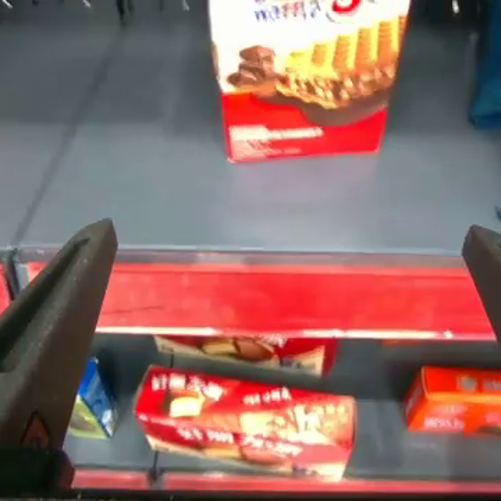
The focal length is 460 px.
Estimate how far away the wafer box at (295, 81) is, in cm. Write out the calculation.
Physical span ≈ 10.2 cm
Edges: (217, 81), (395, 81)
Span in the image = 395 − 217 = 178 px
Distance from the camera = focal length × physical span / span in the image = 460 × 10.2 / 178 = 26.4 cm
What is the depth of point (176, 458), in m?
0.573
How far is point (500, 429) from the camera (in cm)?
56.4
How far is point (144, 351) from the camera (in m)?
0.659
